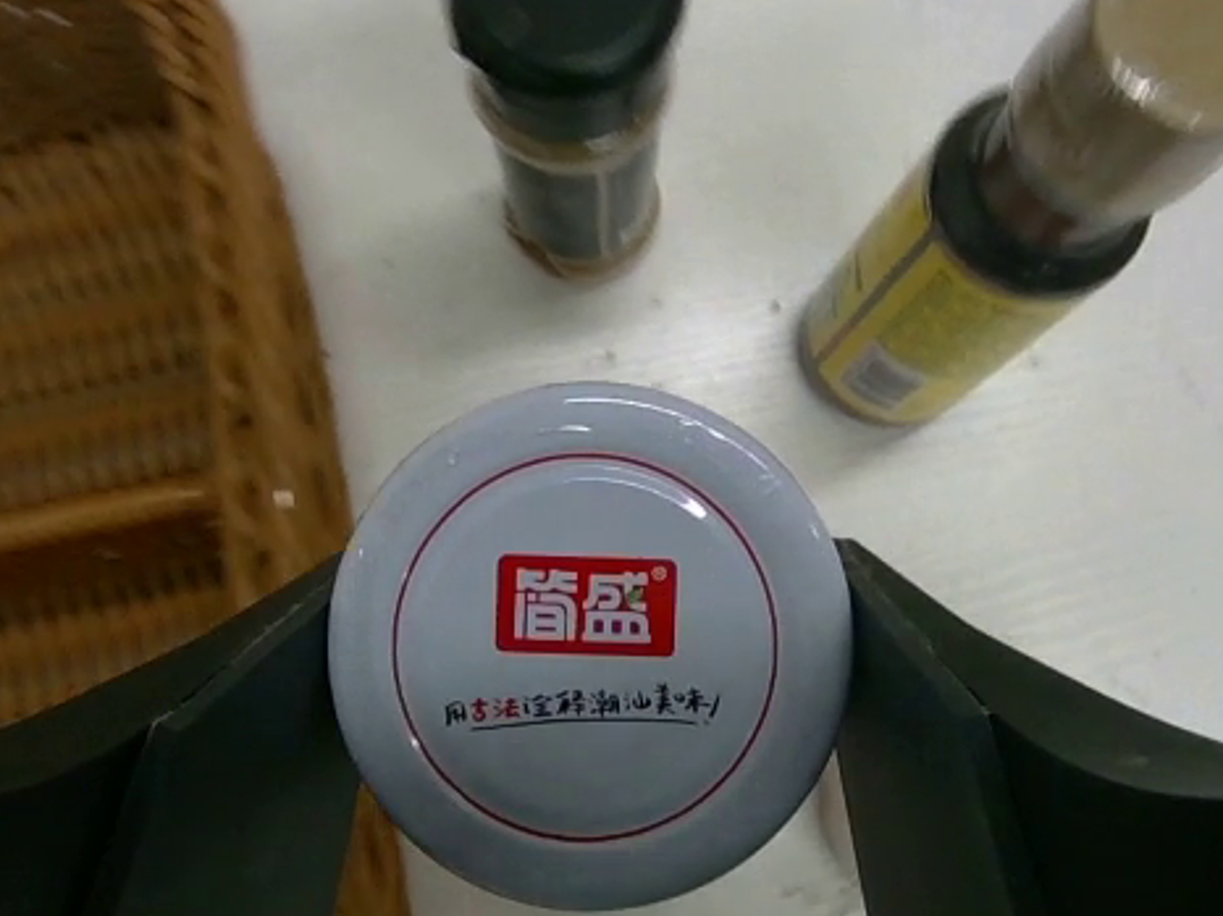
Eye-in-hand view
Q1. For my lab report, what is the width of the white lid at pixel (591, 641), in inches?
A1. 2.3in.

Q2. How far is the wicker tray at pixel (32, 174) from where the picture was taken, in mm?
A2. 259mm.

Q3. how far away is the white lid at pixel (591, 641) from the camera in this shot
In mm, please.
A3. 112mm.

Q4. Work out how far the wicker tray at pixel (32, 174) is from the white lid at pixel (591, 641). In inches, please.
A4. 8.9in.

